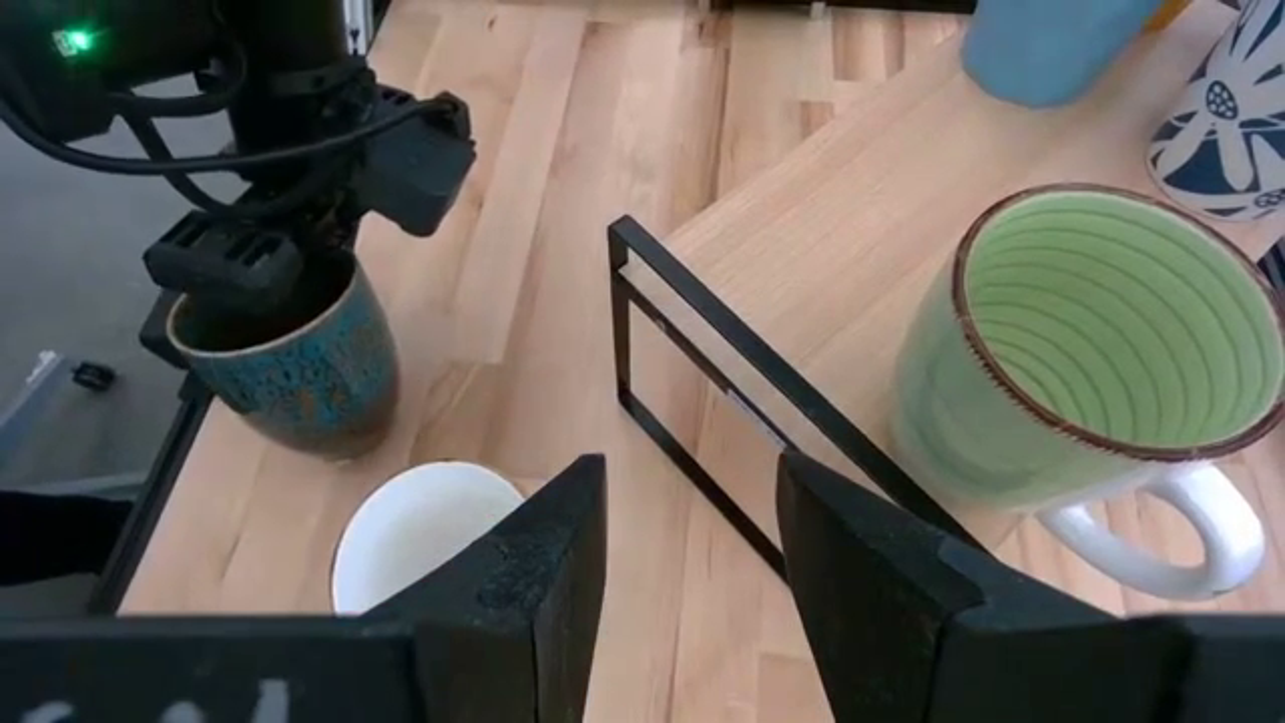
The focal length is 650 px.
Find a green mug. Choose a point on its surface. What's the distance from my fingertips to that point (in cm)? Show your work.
Where the fingertips would meet: pixel (699, 476), depth ≈ 10.9 cm
Green mug: pixel (1091, 368), depth ≈ 22.1 cm
Ahead = object depth − fingertip depth = 22.1 − 10.9 = 11.2 cm
Right of the fingertips ≈ 14.6 cm
Down from the fingertips ≈ -1.8 cm
Straight-line distance = √(ahead² + right² + down²) = √(11.2² + 14.6² + (-1.8)²) = 18.5 cm
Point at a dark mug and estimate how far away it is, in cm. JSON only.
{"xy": [296, 364], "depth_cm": 30.6}
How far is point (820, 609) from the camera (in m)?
0.089
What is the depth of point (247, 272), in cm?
26.2
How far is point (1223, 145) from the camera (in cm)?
28.9
